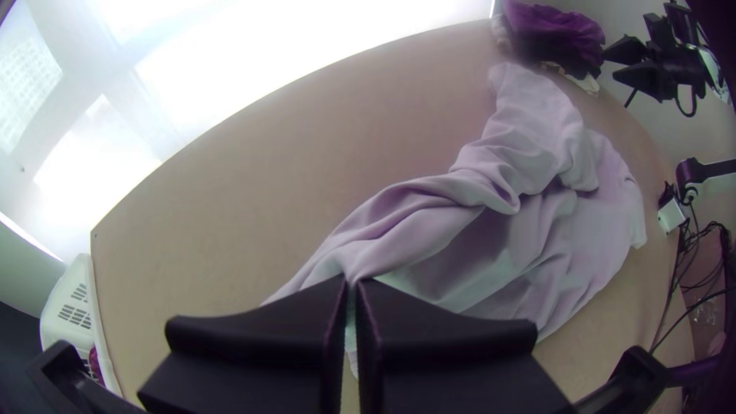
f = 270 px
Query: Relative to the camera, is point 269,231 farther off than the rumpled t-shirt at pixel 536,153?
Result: yes
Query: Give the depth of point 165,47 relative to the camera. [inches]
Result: Roughly 14.6in.
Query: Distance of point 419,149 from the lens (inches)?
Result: Roughly 13.1in from the viewpoint.
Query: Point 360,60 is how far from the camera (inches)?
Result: Maybe 17.5in.
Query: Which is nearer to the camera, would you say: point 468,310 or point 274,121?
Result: Point 468,310, it seems.
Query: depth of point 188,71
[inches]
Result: The camera is 17.6in from point 188,71.
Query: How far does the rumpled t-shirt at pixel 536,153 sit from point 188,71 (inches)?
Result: I'd say 25.5in.
